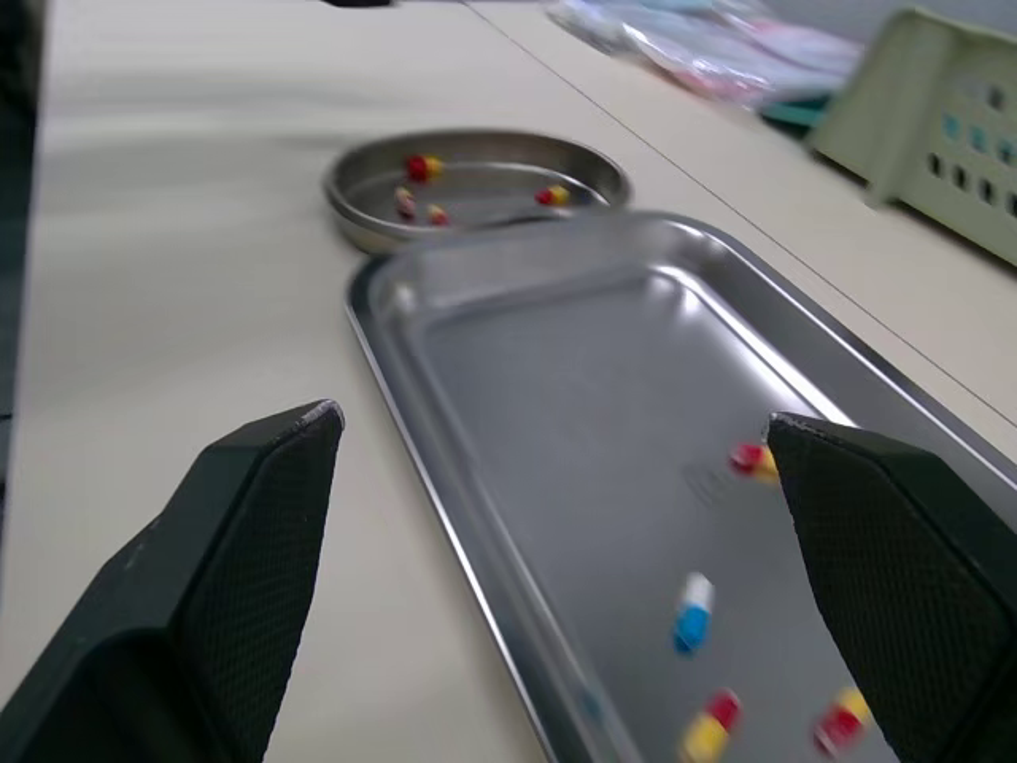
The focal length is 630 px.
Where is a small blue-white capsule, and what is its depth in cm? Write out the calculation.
Pixel: (696, 596)
Edges: (685, 654), (702, 575)
Apparent span = √((702 - 685)² + (654 - 575)²) = 81 px
Real span ≈ 2.6 cm
Depth = focal length · real span / apparent span = 630 · 2.6 / 81 = 20.2 cm
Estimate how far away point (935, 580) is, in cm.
6.4
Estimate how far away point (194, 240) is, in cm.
31.7
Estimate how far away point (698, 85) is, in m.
0.587
